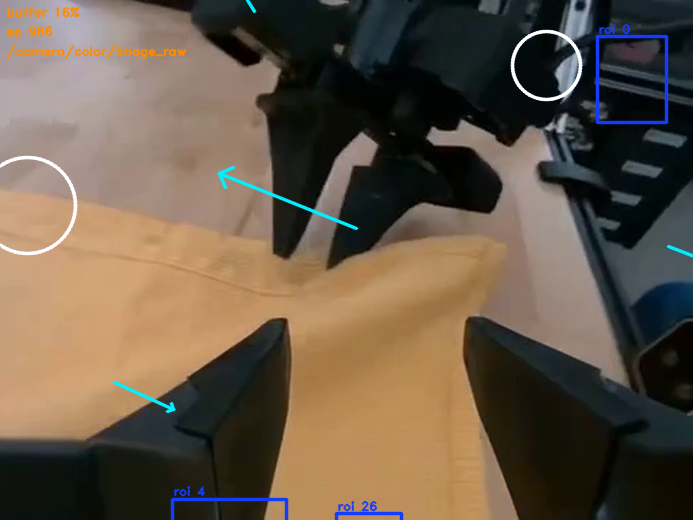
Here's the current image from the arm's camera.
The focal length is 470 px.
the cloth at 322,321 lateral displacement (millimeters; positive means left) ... 15
